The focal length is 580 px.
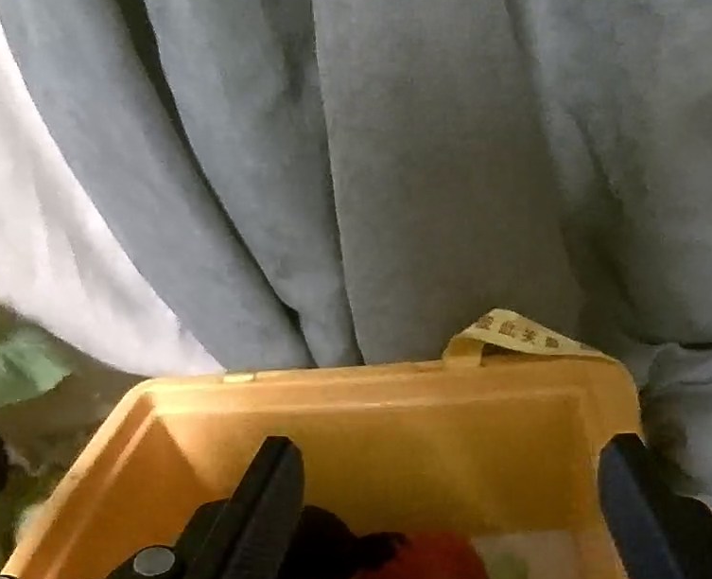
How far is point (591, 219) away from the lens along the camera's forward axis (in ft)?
1.160

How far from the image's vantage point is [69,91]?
0.301 meters

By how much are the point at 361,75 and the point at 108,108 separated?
149 millimetres

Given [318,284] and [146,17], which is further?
[318,284]

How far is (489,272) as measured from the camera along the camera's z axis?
12.12 inches

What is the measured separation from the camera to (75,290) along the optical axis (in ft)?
1.426

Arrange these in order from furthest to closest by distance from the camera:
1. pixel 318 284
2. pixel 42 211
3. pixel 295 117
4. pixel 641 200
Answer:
pixel 42 211 > pixel 318 284 > pixel 295 117 > pixel 641 200

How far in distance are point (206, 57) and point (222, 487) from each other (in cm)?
26.8

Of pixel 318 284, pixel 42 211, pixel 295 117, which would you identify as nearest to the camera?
pixel 295 117

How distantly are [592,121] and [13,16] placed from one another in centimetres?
37.4

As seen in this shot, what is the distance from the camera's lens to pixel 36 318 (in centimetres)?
42.7

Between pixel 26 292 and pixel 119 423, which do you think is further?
pixel 26 292

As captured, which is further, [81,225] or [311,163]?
[81,225]

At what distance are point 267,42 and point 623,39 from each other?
0.607ft

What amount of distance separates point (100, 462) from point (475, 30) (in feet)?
0.969

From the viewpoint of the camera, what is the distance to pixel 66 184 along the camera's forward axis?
432 mm

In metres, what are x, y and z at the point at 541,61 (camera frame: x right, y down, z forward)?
(0.107, -0.137, 0.318)

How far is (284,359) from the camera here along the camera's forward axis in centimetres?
38.7

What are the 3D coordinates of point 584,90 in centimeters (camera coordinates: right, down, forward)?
(12.9, -11.6, 30.3)

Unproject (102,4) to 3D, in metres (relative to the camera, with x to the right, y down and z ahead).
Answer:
(-0.144, -0.152, 0.271)

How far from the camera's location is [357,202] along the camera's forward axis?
301 mm

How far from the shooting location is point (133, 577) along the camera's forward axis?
0.243 ft

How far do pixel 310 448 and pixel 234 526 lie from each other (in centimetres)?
26.0
